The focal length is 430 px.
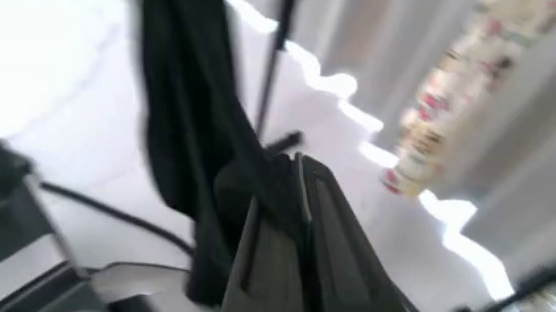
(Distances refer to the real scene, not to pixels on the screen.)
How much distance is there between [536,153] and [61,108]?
140.4 cm

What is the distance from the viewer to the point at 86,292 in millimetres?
557

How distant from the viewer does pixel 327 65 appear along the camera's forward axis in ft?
5.415

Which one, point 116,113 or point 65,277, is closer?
point 65,277

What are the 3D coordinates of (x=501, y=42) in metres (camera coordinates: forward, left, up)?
(0.558, -0.281, 0.143)

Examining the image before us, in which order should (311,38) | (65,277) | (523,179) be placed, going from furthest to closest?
(311,38), (523,179), (65,277)

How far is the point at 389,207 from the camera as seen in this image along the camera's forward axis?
1.333 metres

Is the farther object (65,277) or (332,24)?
(332,24)

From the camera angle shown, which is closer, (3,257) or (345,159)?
(3,257)

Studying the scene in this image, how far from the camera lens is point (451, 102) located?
24.49 inches

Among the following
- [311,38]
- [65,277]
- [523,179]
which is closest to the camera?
[65,277]

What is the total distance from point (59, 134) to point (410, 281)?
3.745 ft

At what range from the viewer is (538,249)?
1.201 meters

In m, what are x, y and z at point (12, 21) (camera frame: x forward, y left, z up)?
(1.571, 1.000, 0.507)

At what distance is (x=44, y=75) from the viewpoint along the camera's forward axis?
1.438 meters

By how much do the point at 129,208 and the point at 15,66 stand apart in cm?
73.7

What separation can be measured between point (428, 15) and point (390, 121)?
14.74 inches

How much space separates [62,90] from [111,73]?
172mm

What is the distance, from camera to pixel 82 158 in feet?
4.135

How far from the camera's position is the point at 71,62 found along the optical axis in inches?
58.51

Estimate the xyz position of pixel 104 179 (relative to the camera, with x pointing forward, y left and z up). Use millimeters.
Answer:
(1215, 505, -68)

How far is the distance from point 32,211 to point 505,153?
1178 mm

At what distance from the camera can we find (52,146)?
1274 millimetres
